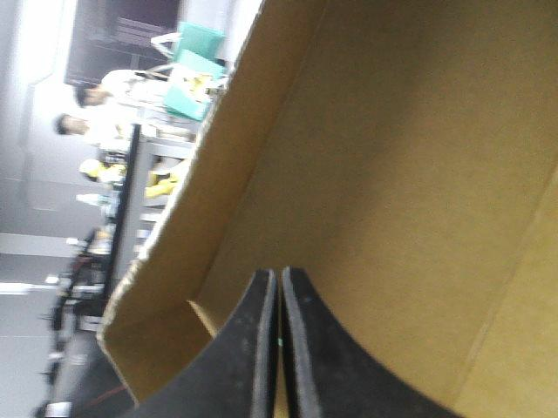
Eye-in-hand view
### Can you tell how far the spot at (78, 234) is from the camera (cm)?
379.4 cm.

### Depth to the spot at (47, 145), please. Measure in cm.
376.0 cm.

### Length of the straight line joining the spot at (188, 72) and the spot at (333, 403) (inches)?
131.3 in.

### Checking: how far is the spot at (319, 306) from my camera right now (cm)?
9.4 cm.

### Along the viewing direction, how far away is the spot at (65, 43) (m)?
3.890 m.

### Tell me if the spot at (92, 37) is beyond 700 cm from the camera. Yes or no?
No.

